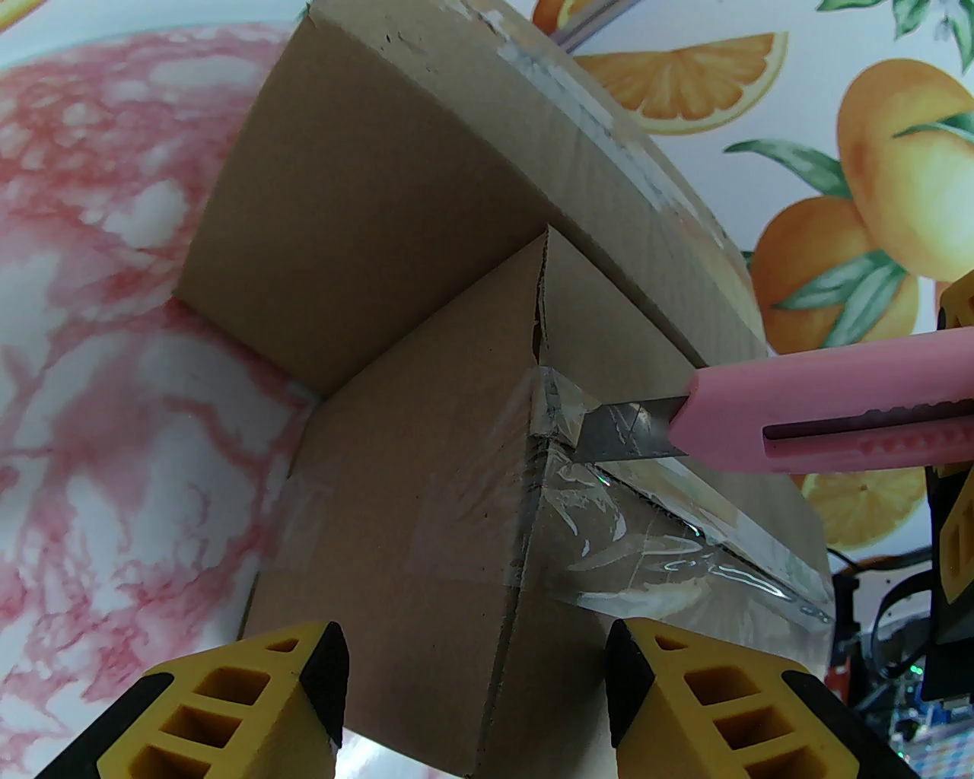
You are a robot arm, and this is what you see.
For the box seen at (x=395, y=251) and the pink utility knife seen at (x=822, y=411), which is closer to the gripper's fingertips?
pink utility knife

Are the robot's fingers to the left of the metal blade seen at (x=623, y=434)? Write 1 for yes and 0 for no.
1

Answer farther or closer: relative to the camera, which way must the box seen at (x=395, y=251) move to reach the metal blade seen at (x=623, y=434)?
closer

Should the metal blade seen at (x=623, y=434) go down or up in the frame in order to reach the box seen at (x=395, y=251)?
up

